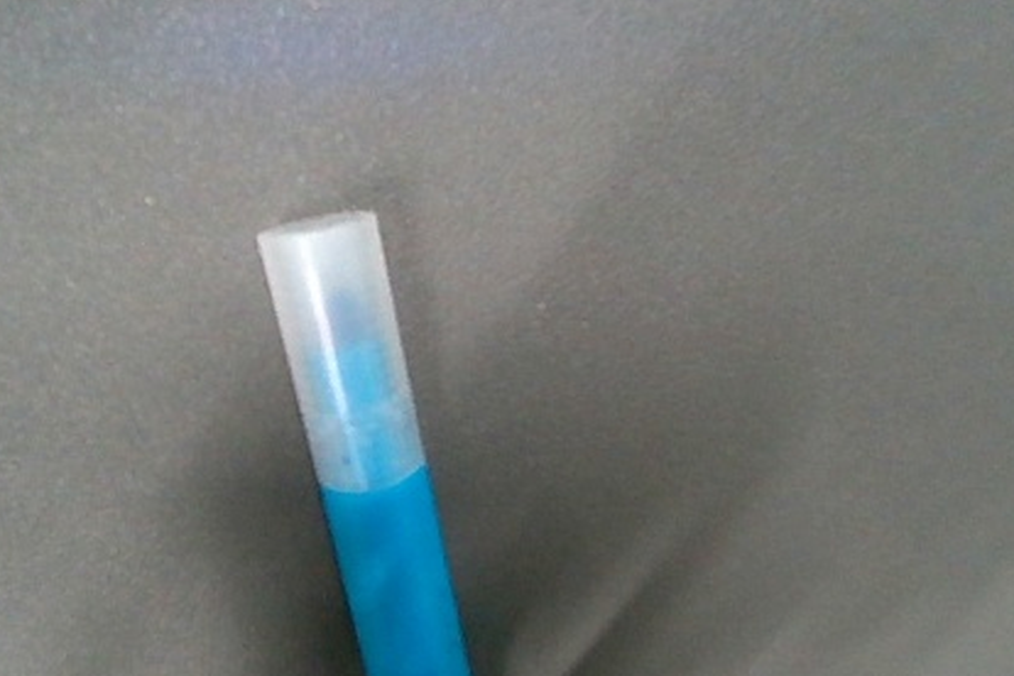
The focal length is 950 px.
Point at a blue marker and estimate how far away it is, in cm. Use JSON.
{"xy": [326, 275], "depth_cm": 11.7}
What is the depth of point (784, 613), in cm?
16.1
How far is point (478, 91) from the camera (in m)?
0.12
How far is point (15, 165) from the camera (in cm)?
11.7
